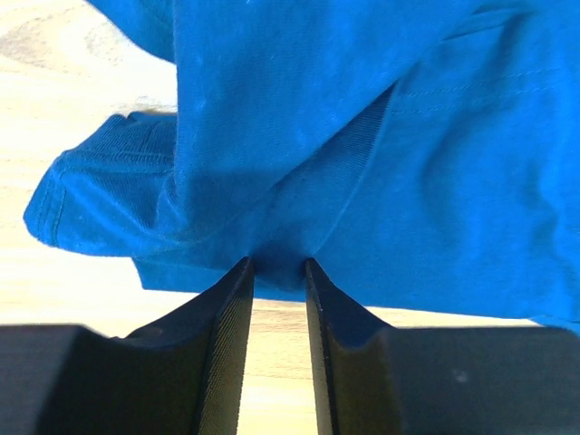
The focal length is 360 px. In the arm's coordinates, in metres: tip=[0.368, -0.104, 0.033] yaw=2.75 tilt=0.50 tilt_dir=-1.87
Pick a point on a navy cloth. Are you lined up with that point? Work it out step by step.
Navy cloth: at (381, 163)
Going straight down, the gripper lands at: (277, 266)
Gap right in the image ≈ 0.041 m
Gap up in the image ≈ 0.042 m
Image right, in the arm's axes = (cos(yaw), sin(yaw)) = (cos(2.75), sin(2.75)) = (-0.924, 0.382)
Image up, in the arm's axes = (-sin(yaw), cos(yaw)) = (-0.382, -0.924)
Move = gap right × image right + gap up × image up = 0.041 × (-0.924, 0.382) + 0.042 × (-0.382, -0.924) = (-0.054, -0.023) m
Target = tip + move = (0.368, -0.104) + (-0.054, -0.023) = (0.314, -0.127) m
Distance to move = √((-0.054)² + (-0.023)²) = 0.059 m
Lined up (within 0.02 m)? 0.059 ≥ 0.02, so no
